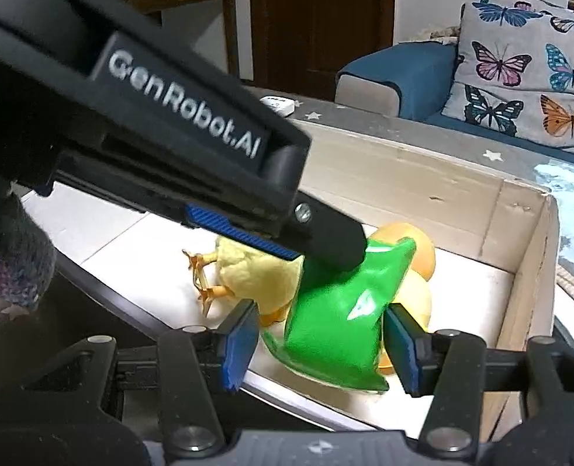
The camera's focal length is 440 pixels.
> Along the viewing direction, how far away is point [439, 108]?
138.4 centimetres
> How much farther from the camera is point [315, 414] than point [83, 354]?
4.5 centimetres
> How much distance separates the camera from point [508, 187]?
23.5 centimetres
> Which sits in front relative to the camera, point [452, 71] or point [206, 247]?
point [206, 247]
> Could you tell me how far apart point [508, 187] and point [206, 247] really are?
20.1 centimetres
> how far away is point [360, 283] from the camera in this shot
13.8 centimetres
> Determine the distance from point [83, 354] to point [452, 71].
159.6 centimetres
